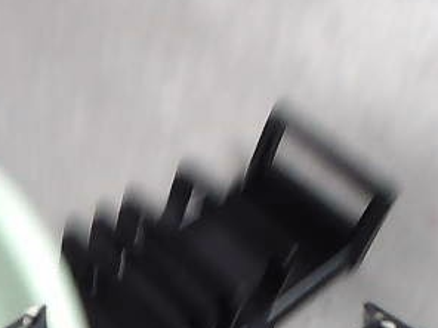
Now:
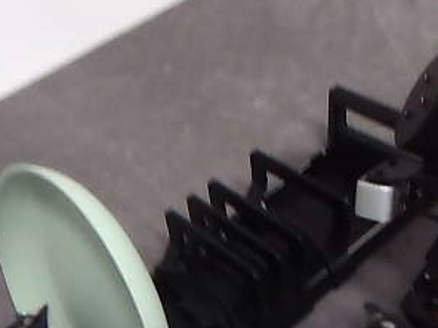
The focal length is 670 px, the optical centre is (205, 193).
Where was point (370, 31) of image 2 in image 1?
[290, 54]
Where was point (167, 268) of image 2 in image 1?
hidden
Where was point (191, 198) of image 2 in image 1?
[98, 210]
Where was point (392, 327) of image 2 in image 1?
on the gripper
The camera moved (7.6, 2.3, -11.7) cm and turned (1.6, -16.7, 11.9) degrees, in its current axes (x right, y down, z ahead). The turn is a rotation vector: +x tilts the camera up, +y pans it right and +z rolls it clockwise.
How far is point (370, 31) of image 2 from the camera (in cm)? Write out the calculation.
Same point in image 1: (290, 54)
Lens distortion: small
With the camera's turn undone = (290, 54) rotated by (-1.6, 16.7, -11.9) degrees = (467, 27)
Shift in x = 467 - 370 = 97 px
Pixels from centre = 467 - 205 = 262 px
Depth = (focal length * move right - pixels from centre * move ahead) / shift = (670 * 7.6 - 262 * (-11.7)) / 97 = (5092 - (-3065.4)) / 97 = 8157.4 / 97 = 84.1 cm
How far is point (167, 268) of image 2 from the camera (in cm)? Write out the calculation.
Same point in image 1: hidden, so can't triangulate
Estimated depth ≈ 56.2 cm
